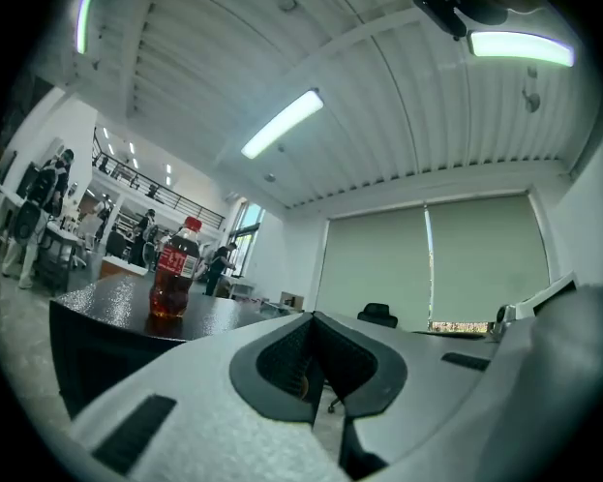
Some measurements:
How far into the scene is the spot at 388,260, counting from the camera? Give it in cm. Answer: 189.5
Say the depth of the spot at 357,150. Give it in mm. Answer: 1663
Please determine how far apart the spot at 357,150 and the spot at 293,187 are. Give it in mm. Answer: 1362
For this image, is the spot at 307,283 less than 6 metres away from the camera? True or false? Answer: True.
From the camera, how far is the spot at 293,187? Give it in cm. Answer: 268.9
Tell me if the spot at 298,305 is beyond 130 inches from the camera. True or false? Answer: False.
